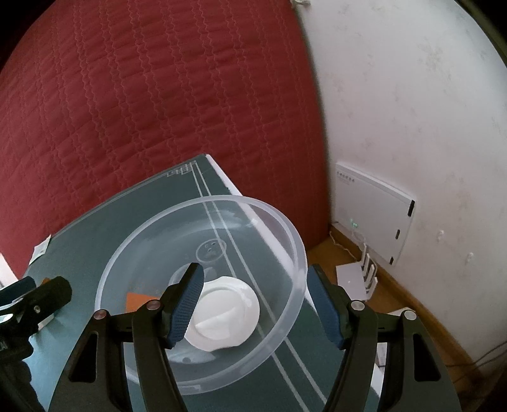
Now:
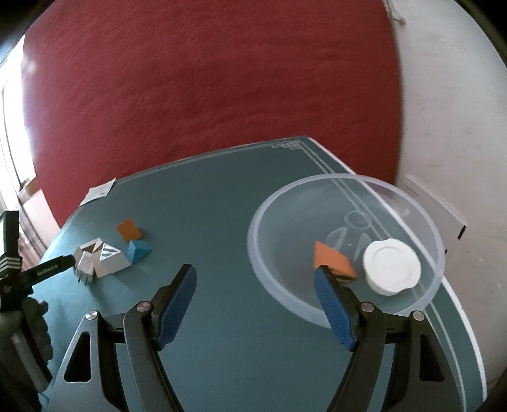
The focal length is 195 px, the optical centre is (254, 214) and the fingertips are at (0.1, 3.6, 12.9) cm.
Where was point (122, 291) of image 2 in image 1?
[51, 342]
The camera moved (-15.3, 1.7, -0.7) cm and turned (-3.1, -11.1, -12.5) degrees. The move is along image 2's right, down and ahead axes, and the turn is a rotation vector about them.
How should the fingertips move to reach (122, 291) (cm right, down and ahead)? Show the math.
Same point in image 1: (51, 342)
Lens distortion: too large to triangulate
Depth by eye ≈ 19.8 cm
Right of the camera ≈ -17.3 cm
Down from the camera ≈ 10.1 cm
Offset = (right, down, depth) − fingertips = (-17.3, 10.1, 19.8) − (0.1, 3.6, 12.9) = (-17.4, 6.5, 6.9) cm
Would the fingertips close on that exact spot? no
